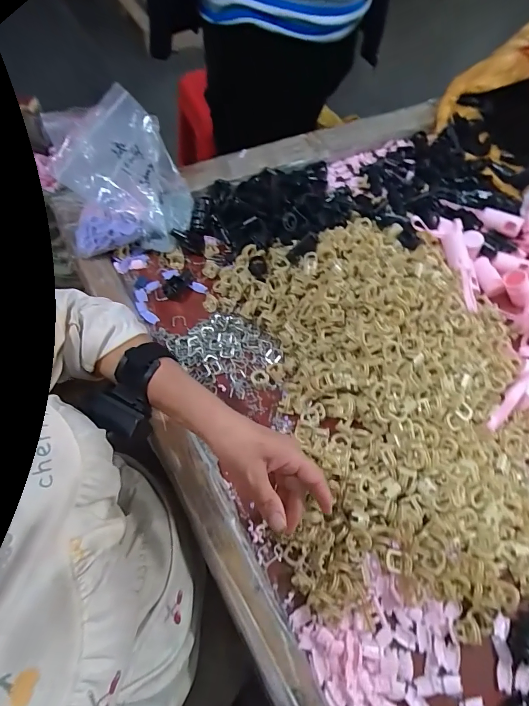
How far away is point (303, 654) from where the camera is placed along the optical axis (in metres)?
0.38

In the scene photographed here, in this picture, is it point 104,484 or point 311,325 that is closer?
point 104,484

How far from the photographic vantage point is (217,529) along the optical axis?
1.374ft

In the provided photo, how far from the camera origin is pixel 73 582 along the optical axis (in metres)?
0.23

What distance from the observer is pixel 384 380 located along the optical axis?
49.4 cm

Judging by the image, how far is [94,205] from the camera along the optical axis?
0.56 metres

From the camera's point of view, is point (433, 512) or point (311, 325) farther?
point (311, 325)

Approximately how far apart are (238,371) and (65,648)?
0.36 metres

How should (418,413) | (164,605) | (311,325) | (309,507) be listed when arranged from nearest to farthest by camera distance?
(164,605) < (309,507) < (418,413) < (311,325)

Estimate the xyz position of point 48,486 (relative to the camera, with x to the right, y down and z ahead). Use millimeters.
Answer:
(-142, 88, 254)

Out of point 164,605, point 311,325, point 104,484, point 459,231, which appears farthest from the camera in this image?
point 459,231

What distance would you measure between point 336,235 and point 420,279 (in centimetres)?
13.9

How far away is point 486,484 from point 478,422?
3.20 inches

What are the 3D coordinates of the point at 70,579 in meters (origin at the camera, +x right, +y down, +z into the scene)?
(-0.118, 0.137, 0.234)

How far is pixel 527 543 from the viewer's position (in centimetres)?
43.4

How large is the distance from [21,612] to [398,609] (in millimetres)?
358

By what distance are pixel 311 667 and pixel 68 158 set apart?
70.5 cm

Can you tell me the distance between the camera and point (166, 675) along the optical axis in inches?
13.79

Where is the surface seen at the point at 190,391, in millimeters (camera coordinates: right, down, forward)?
(-68, 35, 356)

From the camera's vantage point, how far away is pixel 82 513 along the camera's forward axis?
10.63 inches

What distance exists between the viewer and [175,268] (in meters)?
0.62

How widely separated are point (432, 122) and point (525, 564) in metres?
0.81

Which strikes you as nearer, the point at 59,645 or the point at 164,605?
the point at 59,645
